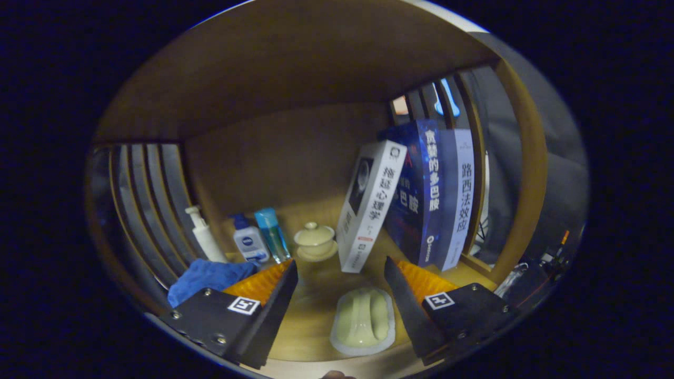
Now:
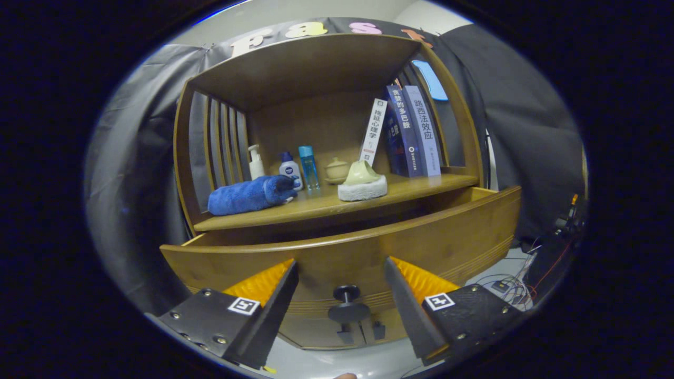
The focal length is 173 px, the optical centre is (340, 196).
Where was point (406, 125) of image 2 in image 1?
[434, 205]
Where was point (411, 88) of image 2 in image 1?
[462, 136]
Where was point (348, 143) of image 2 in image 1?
[328, 190]
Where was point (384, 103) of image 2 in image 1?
[402, 152]
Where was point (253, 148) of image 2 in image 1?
[193, 211]
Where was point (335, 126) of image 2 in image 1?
[308, 162]
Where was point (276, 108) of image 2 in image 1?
[220, 131]
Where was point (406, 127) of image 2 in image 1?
[434, 208]
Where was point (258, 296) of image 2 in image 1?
on the gripper
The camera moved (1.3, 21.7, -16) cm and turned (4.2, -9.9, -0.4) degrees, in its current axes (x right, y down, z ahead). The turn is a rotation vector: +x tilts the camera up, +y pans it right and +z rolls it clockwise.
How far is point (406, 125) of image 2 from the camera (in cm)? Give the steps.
Match in image 1: (434, 205)
Lens distortion: too large to triangulate
Estimated depth ≈ 34.8 cm
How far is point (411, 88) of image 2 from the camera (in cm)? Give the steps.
Match in image 1: (462, 136)
Lens distortion: too large to triangulate
Estimated depth ≈ 30.3 cm
